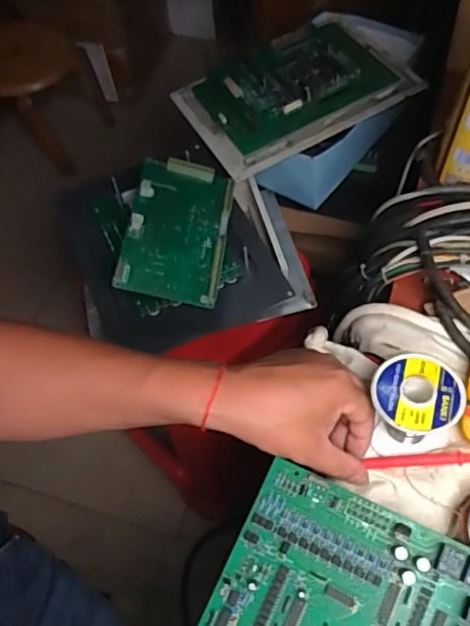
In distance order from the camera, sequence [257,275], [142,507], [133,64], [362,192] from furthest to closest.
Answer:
[133,64], [142,507], [362,192], [257,275]

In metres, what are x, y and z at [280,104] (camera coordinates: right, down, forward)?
(0.062, -0.282, 0.781)

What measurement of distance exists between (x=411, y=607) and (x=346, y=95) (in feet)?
2.137

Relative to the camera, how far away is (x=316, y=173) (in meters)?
0.786

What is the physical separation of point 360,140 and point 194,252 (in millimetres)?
312

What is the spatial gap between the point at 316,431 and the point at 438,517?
114 mm

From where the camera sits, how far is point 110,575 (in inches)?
40.62

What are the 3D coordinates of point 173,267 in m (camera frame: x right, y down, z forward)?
(-0.072, -0.054, 0.670)

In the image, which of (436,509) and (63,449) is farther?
(63,449)

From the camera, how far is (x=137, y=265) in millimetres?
657

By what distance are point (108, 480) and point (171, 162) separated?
2.069 ft

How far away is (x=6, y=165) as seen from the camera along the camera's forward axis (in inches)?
61.58

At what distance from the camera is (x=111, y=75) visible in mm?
1602

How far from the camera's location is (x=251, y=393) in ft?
1.302

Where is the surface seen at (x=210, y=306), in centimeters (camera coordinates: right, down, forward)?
(-2.9, -0.7, 65.8)

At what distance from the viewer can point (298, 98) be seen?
778 millimetres

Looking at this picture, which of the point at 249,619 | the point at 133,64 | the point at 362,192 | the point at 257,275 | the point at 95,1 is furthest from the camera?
the point at 133,64

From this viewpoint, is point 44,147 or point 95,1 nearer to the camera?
point 95,1

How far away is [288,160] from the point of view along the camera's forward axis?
0.770 meters

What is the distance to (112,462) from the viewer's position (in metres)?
1.071

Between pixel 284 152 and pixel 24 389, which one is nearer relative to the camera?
pixel 24 389

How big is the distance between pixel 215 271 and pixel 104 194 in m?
0.219

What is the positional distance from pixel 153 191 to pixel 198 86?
0.780ft
